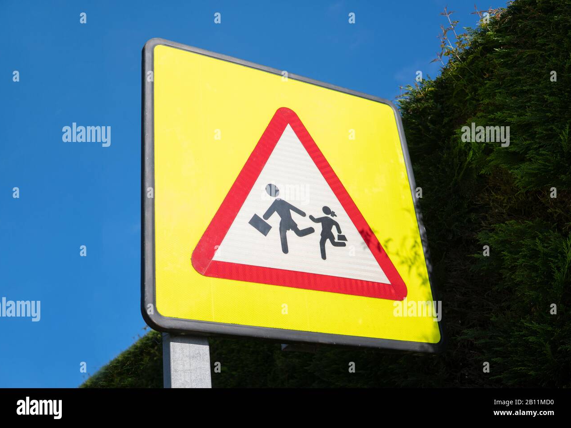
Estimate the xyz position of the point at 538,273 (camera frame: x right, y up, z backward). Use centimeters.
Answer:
(159, -37, -358)

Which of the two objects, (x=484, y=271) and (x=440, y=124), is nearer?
(x=484, y=271)

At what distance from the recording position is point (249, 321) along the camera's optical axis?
110 inches

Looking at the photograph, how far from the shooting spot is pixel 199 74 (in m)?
3.27

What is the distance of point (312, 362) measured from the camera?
554cm

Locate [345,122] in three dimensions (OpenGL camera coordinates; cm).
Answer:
(41, 61, -381)

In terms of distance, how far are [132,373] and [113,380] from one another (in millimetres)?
598

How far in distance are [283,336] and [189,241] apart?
0.67m

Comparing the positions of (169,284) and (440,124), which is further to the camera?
(440,124)

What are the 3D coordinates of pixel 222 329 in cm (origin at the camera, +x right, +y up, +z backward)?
(-30, -55, -269)

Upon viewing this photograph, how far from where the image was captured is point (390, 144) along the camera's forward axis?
157 inches

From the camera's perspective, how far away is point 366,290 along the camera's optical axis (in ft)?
10.6

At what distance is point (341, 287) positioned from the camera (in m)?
3.16

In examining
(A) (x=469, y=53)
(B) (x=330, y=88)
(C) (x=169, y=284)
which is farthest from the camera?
(A) (x=469, y=53)

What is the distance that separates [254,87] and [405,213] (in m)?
1.28

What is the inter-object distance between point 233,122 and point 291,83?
0.62 m

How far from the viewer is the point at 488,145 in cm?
439

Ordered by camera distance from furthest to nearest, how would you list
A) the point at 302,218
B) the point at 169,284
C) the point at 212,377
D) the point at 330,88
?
1. the point at 212,377
2. the point at 330,88
3. the point at 302,218
4. the point at 169,284

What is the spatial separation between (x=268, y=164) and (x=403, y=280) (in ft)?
3.56

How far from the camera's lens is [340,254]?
10.7 feet

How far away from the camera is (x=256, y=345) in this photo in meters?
7.29

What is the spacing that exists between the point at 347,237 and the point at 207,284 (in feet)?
3.21
